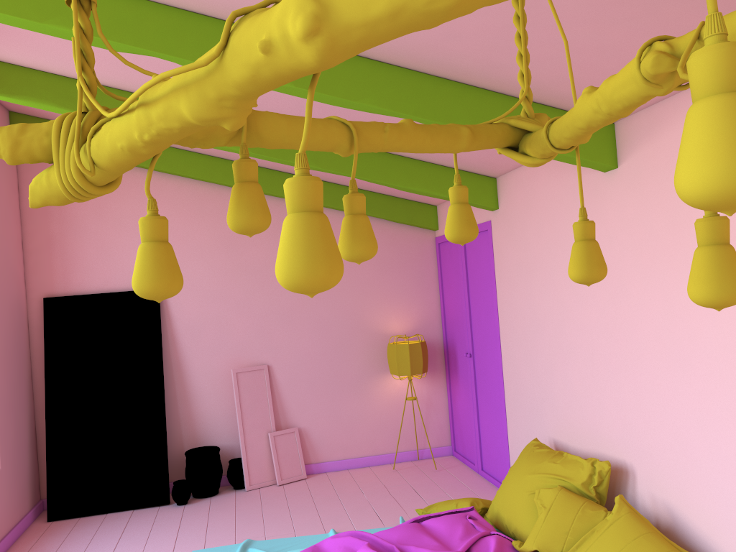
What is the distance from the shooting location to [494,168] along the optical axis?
542cm

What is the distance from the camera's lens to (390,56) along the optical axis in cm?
355

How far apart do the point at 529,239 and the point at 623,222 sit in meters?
1.28

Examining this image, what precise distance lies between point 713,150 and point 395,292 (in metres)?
6.79

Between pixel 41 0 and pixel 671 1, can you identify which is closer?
pixel 671 1

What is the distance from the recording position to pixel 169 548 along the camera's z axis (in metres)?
5.31

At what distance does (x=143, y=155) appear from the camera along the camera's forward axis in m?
1.24

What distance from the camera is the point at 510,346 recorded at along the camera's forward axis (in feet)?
18.6

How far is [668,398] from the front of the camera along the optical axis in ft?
11.9

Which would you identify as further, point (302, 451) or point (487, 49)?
point (302, 451)

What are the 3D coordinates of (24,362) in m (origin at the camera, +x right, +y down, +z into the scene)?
(-3.46, 0.80, 6.43)

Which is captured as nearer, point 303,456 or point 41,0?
point 41,0

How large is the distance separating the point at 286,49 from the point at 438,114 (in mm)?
2974

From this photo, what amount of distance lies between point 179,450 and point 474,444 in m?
3.18

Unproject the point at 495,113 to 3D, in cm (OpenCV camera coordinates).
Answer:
(76, -101, 377)

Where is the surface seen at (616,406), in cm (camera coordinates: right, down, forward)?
(161, 80, 413)

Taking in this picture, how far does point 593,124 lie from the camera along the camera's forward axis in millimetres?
1463

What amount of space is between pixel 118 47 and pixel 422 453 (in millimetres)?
5518

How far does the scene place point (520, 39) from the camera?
77.0 inches

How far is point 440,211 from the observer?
23.9 ft

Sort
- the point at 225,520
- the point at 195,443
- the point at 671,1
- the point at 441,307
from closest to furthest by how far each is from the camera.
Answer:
the point at 671,1 < the point at 225,520 < the point at 195,443 < the point at 441,307

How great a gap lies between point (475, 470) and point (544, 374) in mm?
2126

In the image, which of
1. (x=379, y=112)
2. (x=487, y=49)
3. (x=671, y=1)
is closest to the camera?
(x=671, y=1)
